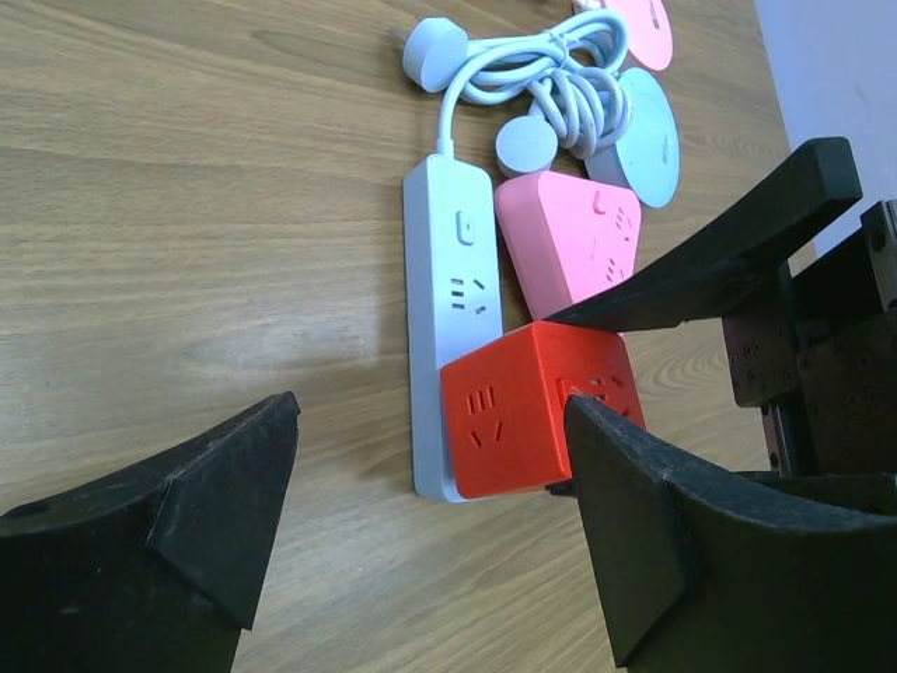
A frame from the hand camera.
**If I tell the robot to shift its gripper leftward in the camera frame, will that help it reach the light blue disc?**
No

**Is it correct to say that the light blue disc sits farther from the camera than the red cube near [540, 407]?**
Yes

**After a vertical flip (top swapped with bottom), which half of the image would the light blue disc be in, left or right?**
Right

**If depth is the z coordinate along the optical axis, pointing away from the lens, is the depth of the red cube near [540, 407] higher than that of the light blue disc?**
No

